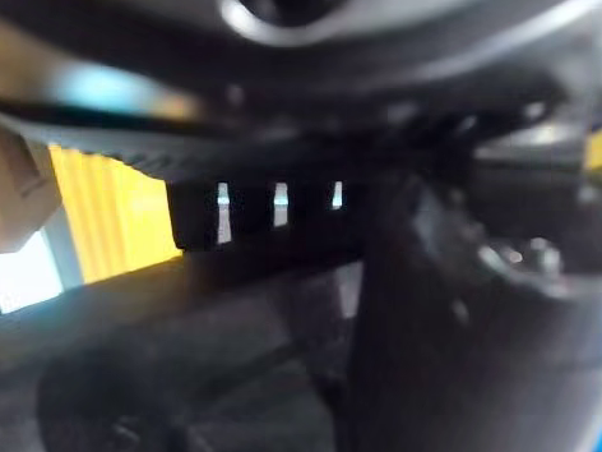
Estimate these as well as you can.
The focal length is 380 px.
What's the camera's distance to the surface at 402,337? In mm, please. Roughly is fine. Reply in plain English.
The distance between the lens and the surface at 402,337 is 57mm.
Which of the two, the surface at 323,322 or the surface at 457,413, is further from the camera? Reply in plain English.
Checking the surface at 323,322 against the surface at 457,413, the farther from the camera turns out to be the surface at 323,322.
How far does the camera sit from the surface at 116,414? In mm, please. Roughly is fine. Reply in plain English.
The depth of the surface at 116,414 is 76mm.
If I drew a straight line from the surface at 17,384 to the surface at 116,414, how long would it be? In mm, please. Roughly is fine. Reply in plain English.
Between the surface at 17,384 and the surface at 116,414, the distance is 20mm.
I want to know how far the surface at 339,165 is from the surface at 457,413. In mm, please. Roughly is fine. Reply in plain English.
Going straight from the surface at 339,165 to the surface at 457,413 covers 41mm.
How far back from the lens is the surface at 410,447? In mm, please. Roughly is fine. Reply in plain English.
The surface at 410,447 appears at a camera distance of 59mm.
